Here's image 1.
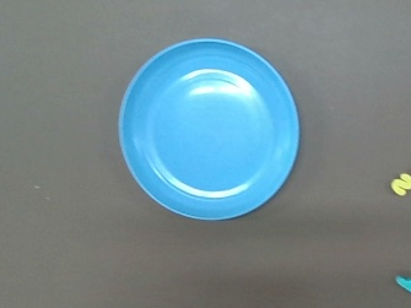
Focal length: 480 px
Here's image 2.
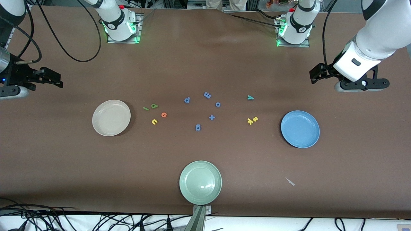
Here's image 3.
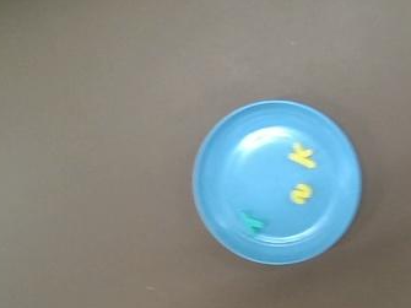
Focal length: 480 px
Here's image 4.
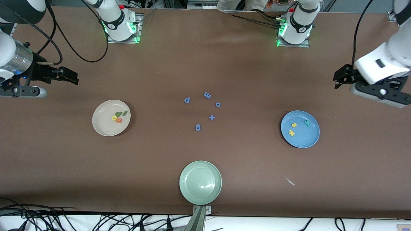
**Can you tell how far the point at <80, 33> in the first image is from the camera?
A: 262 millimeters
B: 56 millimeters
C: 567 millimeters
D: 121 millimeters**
C

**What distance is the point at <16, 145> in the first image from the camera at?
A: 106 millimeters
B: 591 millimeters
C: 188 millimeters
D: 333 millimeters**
B

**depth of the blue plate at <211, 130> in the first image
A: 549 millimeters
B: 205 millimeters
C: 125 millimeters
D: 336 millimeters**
A

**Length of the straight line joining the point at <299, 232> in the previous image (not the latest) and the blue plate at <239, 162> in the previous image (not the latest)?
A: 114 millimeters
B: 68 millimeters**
A

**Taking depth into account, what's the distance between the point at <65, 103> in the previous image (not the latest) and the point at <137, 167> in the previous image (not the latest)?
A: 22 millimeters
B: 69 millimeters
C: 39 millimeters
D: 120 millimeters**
D

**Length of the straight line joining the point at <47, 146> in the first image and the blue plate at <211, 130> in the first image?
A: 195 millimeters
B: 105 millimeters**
A

